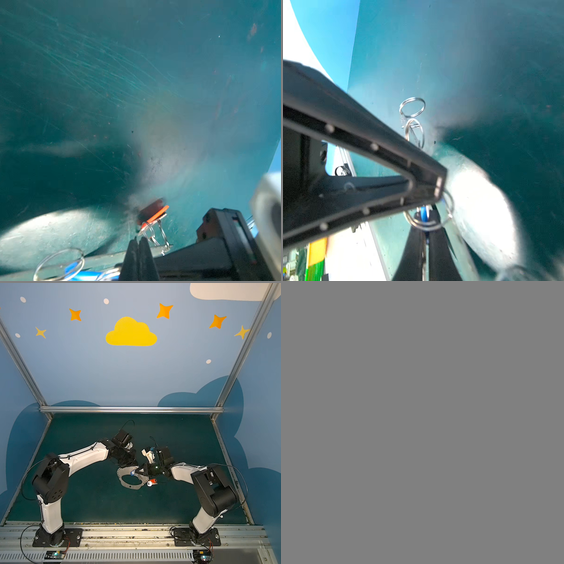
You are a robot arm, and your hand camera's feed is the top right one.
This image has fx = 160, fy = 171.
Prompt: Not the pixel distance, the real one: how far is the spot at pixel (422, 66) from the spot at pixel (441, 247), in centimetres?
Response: 19.6 cm

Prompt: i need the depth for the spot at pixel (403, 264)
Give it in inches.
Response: 2.5 in

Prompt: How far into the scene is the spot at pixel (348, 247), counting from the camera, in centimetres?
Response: 46.3 cm

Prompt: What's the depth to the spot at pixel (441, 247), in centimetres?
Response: 7.0 cm

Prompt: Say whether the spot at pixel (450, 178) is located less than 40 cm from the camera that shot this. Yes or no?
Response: Yes

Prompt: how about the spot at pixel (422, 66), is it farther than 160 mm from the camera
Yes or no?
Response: Yes

